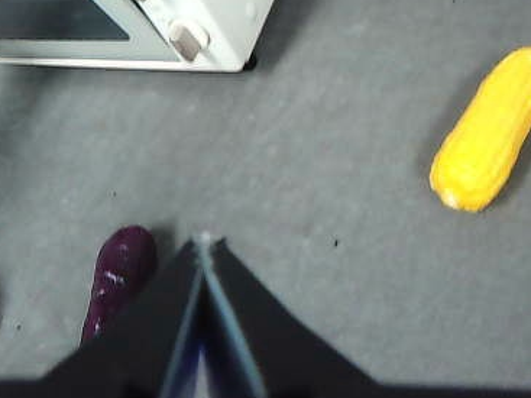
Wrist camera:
<question>Copying the photo's arrangement of the eggplant at column 126, row 264 and the yellow fruit at column 473, row 165 onto a shelf, which side would the eggplant at column 126, row 264 occupy, left or right?</question>
<answer>Left</answer>
<question>With a dark bar growing down from the image's top, would the eggplant at column 126, row 264 stay uncovered longer than the yellow fruit at column 473, row 165?</question>
<answer>Yes</answer>
<question>Reading this photo right to left, which comes first, the yellow fruit at column 473, row 165 or the eggplant at column 126, row 264?</question>
<answer>The yellow fruit</answer>
